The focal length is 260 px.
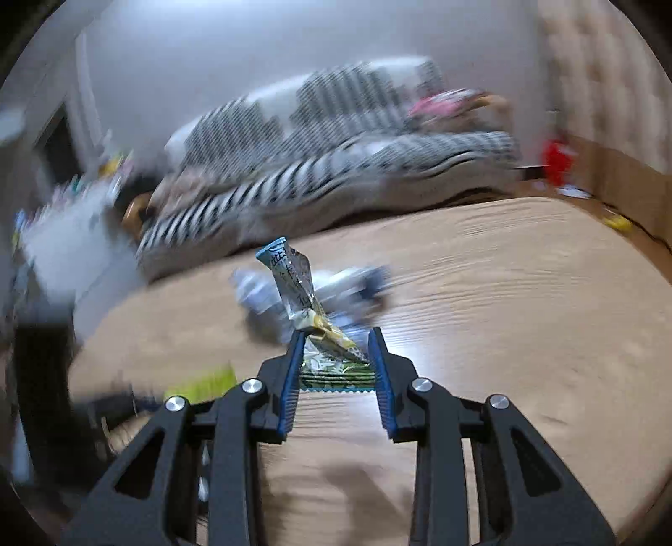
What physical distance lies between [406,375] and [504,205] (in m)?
0.46

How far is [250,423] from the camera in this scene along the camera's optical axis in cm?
6.4

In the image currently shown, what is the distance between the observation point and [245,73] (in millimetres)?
1070

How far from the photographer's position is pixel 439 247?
0.35 metres

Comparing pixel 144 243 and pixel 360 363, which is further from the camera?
pixel 144 243

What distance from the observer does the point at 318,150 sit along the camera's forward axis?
1.16 metres

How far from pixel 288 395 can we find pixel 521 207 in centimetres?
49.4

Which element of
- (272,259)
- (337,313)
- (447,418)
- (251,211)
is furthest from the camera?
(251,211)

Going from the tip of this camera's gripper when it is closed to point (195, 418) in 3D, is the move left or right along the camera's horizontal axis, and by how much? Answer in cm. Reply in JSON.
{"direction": "left", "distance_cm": 4.7}

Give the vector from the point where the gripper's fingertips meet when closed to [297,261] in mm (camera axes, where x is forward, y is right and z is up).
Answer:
(12, -23, 44)

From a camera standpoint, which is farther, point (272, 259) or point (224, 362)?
point (224, 362)

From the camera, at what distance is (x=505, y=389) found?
0.534 ft

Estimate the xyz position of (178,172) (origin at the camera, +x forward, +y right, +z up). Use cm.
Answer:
(119.5, -91.2, 58.9)

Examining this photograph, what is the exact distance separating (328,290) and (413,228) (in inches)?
8.60

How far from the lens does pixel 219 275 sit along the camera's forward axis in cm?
45.9

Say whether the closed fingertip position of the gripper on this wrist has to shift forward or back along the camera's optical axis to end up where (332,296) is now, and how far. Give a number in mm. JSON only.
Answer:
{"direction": "forward", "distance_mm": 131}

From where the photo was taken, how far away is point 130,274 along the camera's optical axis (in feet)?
4.12

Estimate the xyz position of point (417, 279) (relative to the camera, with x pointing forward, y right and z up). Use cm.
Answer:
(30.5, 9.8, -0.6)

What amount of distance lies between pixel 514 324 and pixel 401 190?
646mm

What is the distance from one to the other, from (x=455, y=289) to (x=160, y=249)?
101.2cm

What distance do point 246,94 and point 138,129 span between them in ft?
2.75

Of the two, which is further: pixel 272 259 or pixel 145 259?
pixel 145 259

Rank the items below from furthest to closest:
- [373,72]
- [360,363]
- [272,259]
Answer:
[373,72]
[272,259]
[360,363]

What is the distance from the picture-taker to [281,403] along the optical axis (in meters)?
0.07

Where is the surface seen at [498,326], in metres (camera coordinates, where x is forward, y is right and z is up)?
(0.214, 0.157, -0.051)

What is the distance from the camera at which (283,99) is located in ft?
3.57

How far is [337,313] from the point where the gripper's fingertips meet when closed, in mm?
121
